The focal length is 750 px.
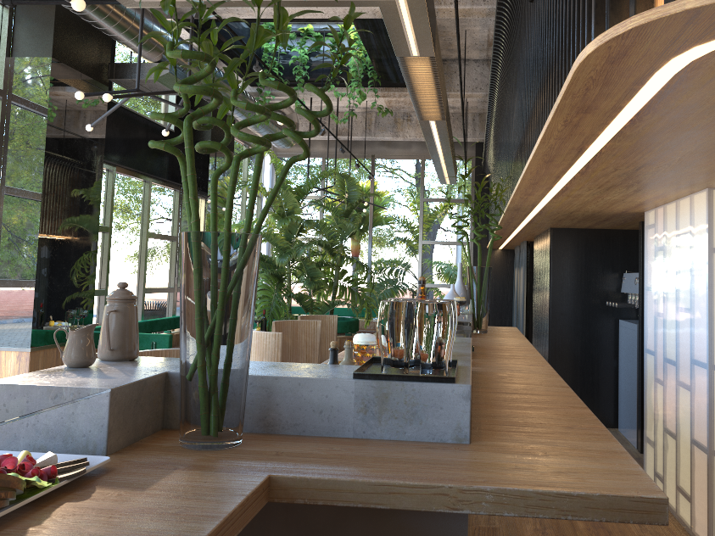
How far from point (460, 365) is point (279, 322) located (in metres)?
3.39

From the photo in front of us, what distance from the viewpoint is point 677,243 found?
15.7 feet

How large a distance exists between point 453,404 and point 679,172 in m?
2.26

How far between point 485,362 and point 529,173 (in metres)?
1.00

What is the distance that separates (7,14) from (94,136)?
4.32ft

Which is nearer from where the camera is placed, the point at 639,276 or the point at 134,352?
the point at 134,352

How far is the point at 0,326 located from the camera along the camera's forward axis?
661cm

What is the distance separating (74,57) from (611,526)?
590 cm

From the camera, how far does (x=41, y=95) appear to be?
6589 millimetres

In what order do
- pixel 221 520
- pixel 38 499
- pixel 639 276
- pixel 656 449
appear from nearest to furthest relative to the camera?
pixel 221 520 → pixel 38 499 → pixel 656 449 → pixel 639 276

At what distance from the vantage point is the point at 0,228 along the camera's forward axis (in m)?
6.62

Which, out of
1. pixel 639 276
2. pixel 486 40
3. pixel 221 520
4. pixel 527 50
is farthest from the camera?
pixel 486 40

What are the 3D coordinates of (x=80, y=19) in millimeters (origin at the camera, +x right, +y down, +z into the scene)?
(-2573, -2311, 6992)

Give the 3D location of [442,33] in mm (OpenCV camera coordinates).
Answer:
(1029, -2864, 8975)

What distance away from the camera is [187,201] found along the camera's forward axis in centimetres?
195

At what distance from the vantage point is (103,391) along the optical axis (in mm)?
1753

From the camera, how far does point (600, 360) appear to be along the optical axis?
7.67 metres

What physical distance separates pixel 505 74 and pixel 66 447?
18.6 ft

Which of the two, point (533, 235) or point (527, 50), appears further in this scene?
point (533, 235)

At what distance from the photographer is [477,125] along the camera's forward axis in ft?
43.6

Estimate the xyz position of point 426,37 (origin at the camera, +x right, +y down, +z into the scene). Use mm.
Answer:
(238, -806, 2575)

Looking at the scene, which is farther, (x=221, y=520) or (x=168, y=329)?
(x=168, y=329)

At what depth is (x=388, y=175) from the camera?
14.4 m
